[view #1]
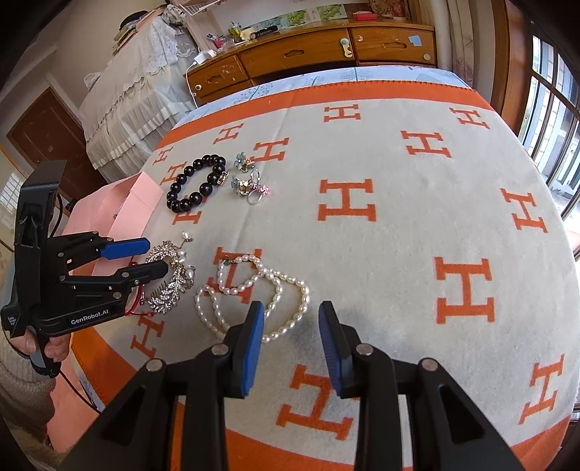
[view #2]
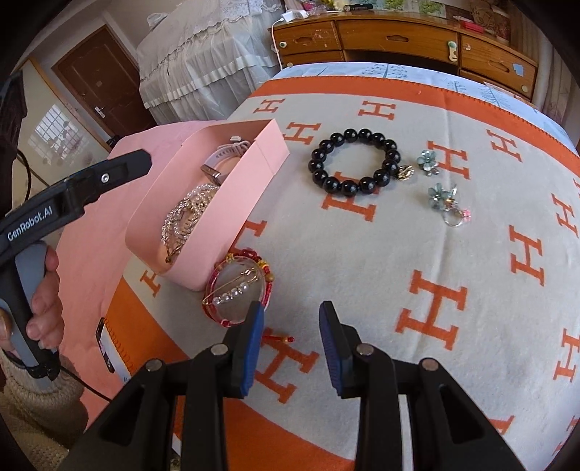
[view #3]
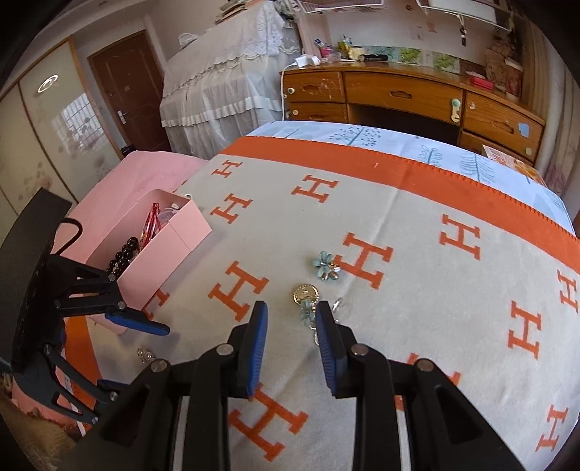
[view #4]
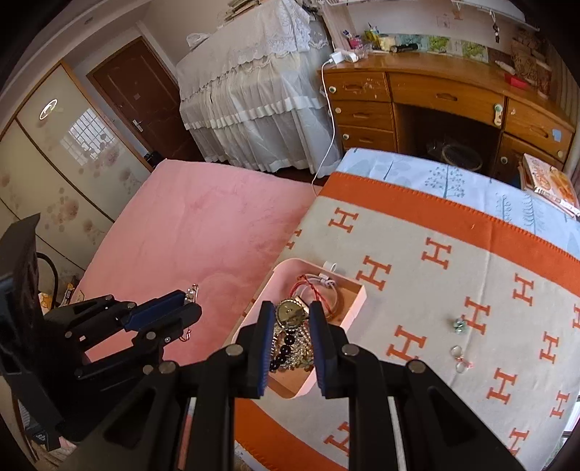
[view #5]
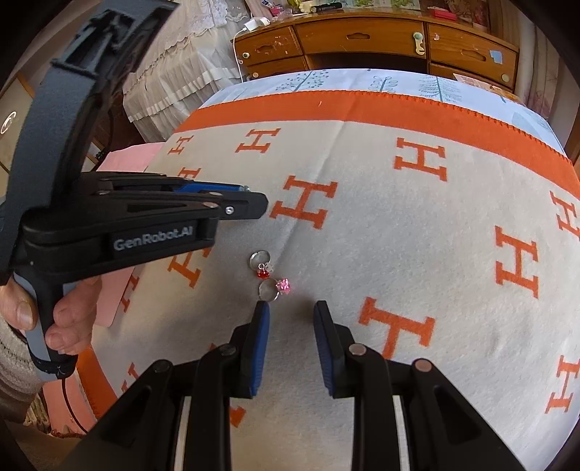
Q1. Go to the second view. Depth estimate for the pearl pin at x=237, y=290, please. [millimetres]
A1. 175

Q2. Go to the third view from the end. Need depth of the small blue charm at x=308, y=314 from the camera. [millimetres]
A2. 162

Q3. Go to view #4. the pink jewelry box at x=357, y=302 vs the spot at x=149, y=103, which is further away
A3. spot at x=149, y=103

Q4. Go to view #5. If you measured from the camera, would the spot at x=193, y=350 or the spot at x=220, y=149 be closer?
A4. spot at x=193, y=350

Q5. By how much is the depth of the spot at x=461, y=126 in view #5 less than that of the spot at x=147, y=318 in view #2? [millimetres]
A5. 48

